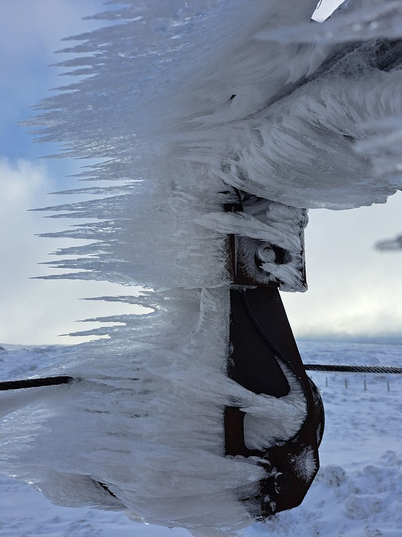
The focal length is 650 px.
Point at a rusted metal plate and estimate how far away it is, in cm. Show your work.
Pixel: (269, 379)
Edges: (253, 288), (290, 508)
Size in the image = sqrt((290 - 253)^2 + (508 - 288)^2) = 223 px
Actual size: about 40.0 cm
Depth = focal length * actual size / size in the image = 650 * 40.0 / 223 = 116.6 cm
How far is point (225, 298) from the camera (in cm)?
118.9
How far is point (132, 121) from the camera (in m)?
1.156
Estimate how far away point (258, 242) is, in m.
1.190
